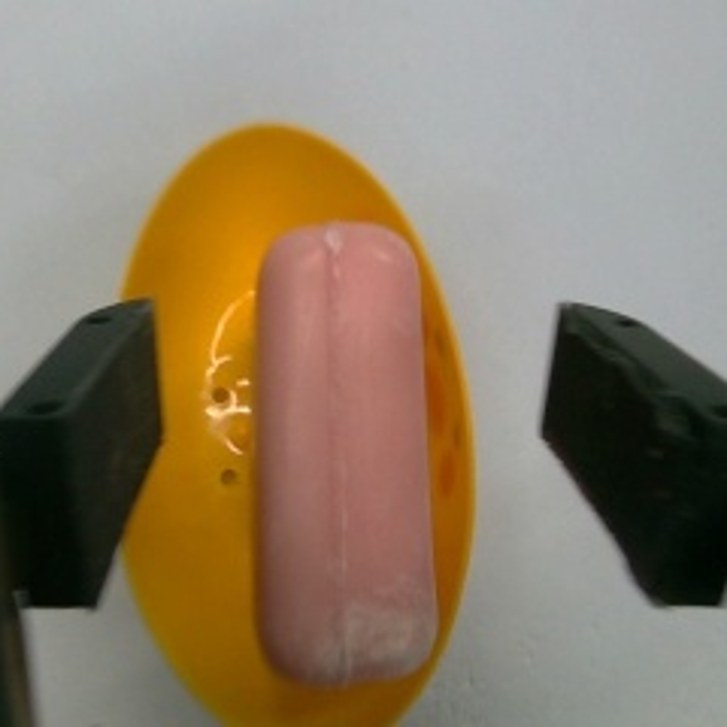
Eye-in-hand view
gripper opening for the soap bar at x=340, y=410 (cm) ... 3.0
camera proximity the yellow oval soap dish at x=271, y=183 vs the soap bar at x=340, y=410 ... soap bar
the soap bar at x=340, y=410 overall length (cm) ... 7.9
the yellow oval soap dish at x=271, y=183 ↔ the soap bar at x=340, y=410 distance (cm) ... 6.5
